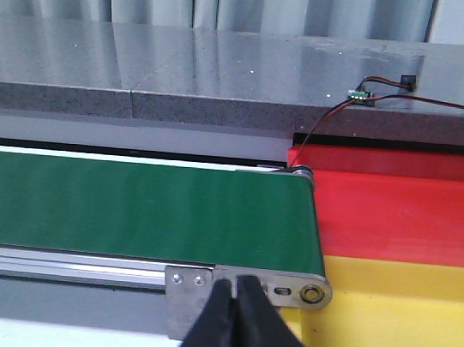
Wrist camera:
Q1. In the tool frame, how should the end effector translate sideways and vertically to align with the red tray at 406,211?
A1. Right: 20.0 centimeters and down: 12.2 centimeters.

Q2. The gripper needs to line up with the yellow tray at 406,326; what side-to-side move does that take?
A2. Right: 13.4 centimeters.

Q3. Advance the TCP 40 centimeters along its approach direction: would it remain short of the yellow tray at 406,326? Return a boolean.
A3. False

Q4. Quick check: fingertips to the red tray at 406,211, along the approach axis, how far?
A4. 36.8 centimeters.

